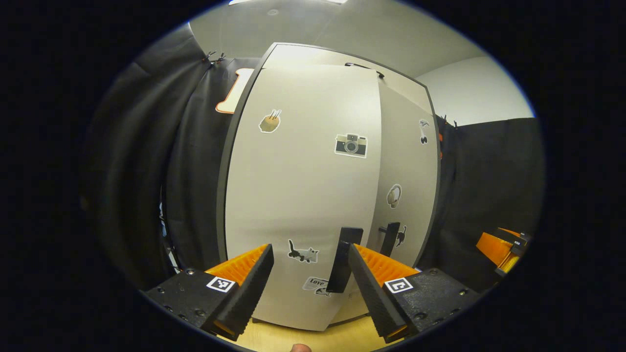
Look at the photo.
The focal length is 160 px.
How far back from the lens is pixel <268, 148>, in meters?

0.242m.

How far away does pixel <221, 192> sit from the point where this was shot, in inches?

9.6in.

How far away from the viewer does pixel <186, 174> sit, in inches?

20.4in.

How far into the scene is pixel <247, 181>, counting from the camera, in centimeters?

24.1cm.

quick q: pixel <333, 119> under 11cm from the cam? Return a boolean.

False

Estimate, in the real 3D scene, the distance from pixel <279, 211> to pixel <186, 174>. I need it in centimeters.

58.1cm.

